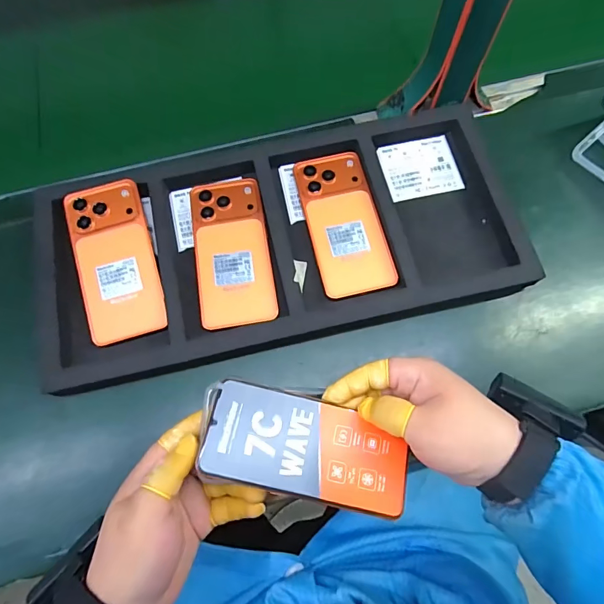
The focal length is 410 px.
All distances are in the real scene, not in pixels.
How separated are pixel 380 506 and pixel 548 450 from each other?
0.126 metres

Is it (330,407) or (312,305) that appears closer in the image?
(330,407)

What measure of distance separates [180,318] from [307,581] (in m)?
0.268

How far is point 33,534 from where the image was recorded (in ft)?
1.203

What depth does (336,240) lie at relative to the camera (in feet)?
1.395

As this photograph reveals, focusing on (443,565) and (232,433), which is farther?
(443,565)

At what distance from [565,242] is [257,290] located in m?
0.348

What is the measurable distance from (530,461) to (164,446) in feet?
0.885

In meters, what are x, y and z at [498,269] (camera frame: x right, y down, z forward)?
(0.196, -0.033, 0.408)

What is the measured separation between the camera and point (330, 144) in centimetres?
45.8

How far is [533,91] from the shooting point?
51.5 centimetres

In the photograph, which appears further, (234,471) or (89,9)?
(89,9)

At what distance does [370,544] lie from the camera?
43.6 centimetres

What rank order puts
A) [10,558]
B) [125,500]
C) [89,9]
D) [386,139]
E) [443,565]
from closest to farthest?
[125,500] < [10,558] < [443,565] < [386,139] < [89,9]

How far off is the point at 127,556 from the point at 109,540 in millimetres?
22

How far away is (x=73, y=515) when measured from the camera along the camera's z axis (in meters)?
0.376

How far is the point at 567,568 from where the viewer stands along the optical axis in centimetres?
27.8

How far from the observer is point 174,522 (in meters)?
0.295

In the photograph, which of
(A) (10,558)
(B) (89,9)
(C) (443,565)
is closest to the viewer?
(A) (10,558)

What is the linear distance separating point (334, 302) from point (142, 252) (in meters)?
0.201

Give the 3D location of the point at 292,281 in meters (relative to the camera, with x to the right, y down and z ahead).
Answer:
(-0.009, -0.020, 0.400)

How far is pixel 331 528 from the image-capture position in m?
0.448

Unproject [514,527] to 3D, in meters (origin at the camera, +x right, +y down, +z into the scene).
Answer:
(0.148, 0.156, 0.283)
